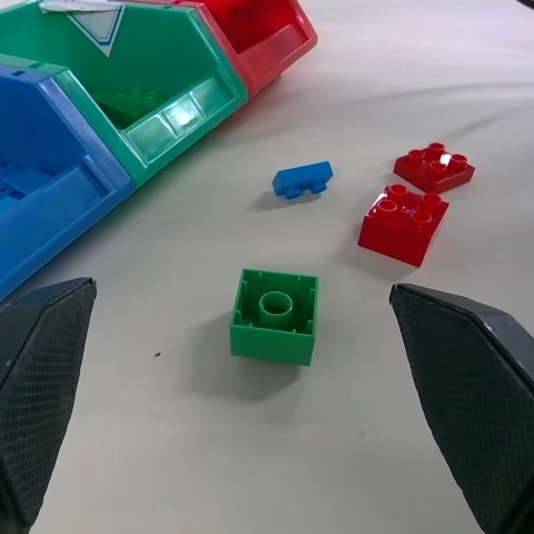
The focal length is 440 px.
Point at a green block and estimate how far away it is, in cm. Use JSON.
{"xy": [274, 317], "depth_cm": 17.1}
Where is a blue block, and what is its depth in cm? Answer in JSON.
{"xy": [292, 183], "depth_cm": 25.1}
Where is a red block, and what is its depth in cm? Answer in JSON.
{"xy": [399, 225], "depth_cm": 20.9}
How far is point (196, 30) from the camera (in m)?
0.292
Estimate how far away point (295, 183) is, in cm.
25.1
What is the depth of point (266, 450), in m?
0.155
